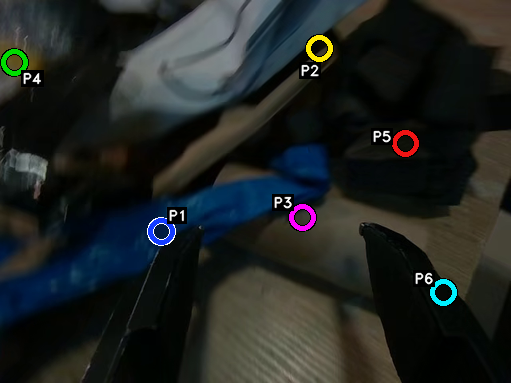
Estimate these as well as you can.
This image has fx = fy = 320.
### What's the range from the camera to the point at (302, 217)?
About 5.0 inches.

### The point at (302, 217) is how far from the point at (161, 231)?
About 2.2 inches.

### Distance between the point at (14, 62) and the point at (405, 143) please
About 8.1 inches.

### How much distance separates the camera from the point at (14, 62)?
About 6.9 inches.

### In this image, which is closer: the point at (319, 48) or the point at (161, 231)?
The point at (161, 231).

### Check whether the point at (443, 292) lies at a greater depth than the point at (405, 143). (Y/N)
N.

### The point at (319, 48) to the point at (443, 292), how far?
About 5.3 inches.

